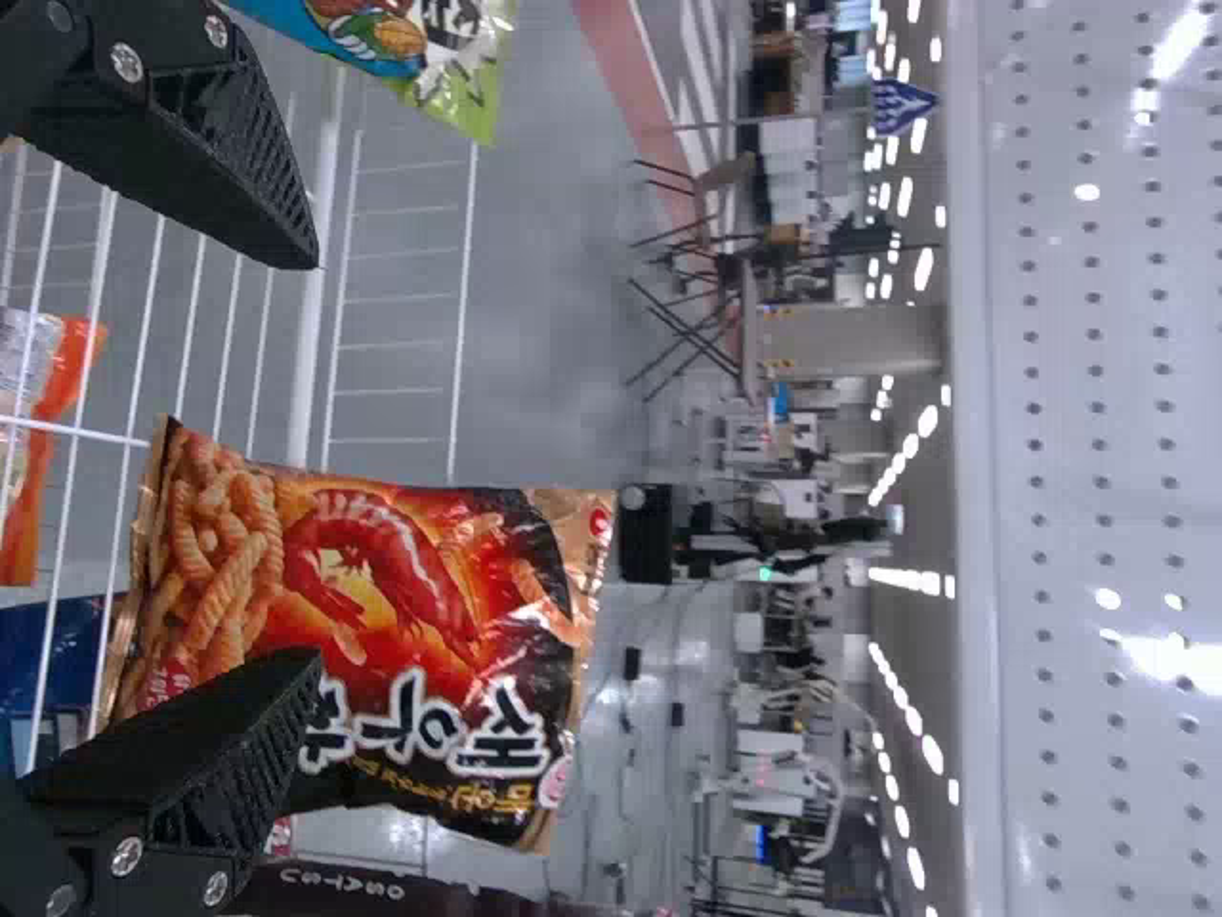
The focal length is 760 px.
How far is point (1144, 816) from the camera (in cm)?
29.2
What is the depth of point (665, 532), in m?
4.080
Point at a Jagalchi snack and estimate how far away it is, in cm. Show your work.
Position in the image: (447, 602)
Opposite edges: (129, 597), (579, 672)
Span in the image = √((579 − 129)² + (672 − 597)²) = 456 px
Physical span ≈ 19.6 cm
Distance = focal length × physical span / span in the image = 760 × 19.6 / 456 = 32.7 cm
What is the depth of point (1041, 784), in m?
0.302
